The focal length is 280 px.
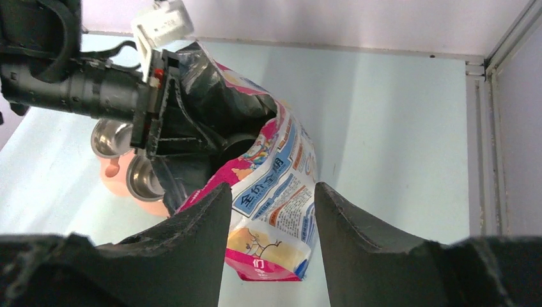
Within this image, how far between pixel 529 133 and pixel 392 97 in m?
0.247

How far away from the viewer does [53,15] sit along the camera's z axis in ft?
0.732

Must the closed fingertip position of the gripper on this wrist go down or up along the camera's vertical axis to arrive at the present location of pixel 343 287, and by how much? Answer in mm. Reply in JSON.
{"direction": "down", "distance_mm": 25}

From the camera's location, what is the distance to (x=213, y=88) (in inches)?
12.42

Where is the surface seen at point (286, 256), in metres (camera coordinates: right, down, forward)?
(0.016, 0.130, 0.349)

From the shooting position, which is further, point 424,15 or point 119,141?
point 119,141

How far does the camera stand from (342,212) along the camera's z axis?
0.098 metres

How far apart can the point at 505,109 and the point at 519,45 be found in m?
0.129

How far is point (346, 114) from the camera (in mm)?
610

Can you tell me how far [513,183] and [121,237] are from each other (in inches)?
30.63

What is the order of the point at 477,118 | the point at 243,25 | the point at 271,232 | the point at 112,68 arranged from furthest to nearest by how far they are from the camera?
the point at 243,25
the point at 477,118
the point at 271,232
the point at 112,68

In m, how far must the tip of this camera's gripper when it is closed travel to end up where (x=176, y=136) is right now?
0.196

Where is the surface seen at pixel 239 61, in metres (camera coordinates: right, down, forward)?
(-0.091, -0.246, 0.728)

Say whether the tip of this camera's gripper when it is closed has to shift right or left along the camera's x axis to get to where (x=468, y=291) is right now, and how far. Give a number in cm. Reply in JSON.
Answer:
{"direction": "right", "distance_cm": 2.6}

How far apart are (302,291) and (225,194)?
0.416 m

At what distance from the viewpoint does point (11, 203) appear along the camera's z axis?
2.119 ft

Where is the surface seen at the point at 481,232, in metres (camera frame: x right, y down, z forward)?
(0.367, 0.139, 0.480)

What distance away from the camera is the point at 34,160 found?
691 millimetres

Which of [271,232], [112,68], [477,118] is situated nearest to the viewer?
[112,68]

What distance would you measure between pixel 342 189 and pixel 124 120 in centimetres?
40.0

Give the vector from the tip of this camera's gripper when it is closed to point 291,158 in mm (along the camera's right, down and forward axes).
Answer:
(22, -13, 167)

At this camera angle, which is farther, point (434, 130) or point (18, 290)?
point (434, 130)

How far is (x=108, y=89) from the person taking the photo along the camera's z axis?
0.872 ft

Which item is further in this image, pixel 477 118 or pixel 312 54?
pixel 312 54

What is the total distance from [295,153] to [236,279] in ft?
0.991

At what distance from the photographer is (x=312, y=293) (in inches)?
18.52

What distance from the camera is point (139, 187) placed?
1.871ft
